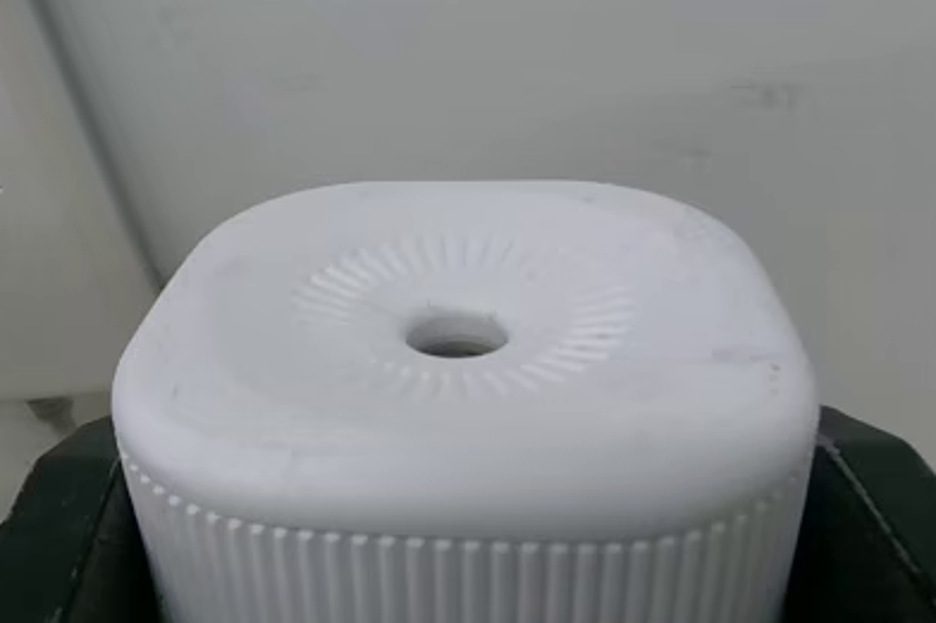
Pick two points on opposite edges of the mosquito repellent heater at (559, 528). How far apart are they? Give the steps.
True span: about 5.0 cm
Endpoints: (142, 528), (796, 528)
Span in the image = 796 - 142 = 654 px
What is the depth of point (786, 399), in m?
0.066
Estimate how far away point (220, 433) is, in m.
0.067
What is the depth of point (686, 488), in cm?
6.2
